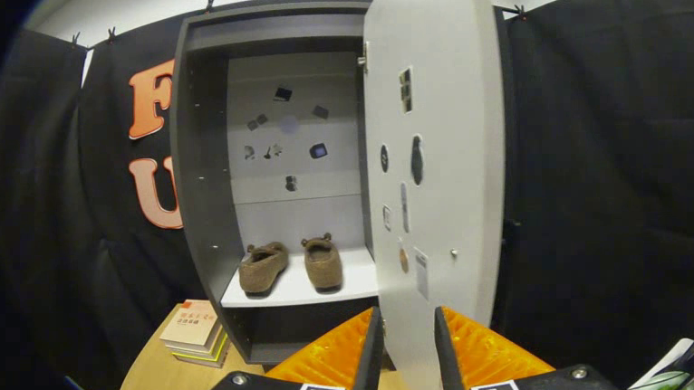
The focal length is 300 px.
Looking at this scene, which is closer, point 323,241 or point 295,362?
point 295,362

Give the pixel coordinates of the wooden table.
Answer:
(157, 388)

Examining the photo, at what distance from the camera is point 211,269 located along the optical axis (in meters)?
0.529

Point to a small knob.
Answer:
(454, 254)

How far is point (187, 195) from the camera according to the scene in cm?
47.5

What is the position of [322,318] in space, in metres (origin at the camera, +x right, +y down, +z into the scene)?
(-0.078, 0.379, 0.740)

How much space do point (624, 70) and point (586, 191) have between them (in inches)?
19.22

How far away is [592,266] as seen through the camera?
72.3cm

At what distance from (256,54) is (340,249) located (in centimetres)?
61.9

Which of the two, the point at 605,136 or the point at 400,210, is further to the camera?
the point at 605,136

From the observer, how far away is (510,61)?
0.911 meters

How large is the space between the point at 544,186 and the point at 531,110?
336 mm

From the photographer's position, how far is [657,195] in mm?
486

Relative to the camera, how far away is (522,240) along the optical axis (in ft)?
3.378

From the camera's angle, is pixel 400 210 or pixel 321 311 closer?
pixel 400 210

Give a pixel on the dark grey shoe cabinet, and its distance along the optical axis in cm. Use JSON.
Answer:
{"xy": [202, 166], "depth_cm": 55.4}

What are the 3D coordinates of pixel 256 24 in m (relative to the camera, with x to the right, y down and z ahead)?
(-0.180, -0.343, 0.435)

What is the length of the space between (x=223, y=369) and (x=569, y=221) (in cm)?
123.6

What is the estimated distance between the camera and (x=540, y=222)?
37.06 inches

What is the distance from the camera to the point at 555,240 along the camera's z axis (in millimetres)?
880

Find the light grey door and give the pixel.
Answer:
(442, 121)
